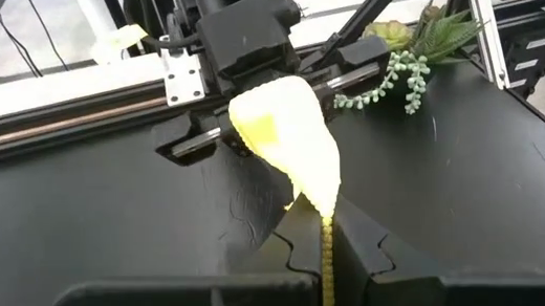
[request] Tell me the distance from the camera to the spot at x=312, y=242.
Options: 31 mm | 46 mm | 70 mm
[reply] 70 mm
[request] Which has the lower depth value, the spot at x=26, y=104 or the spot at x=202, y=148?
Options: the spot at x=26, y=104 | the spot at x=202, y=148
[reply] the spot at x=202, y=148
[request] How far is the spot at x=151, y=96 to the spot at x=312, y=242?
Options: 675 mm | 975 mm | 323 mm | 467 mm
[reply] 467 mm
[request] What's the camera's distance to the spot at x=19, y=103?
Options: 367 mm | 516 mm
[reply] 516 mm
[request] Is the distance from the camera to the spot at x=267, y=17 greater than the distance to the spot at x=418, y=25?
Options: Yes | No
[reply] No
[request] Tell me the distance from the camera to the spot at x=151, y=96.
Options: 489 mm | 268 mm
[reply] 489 mm
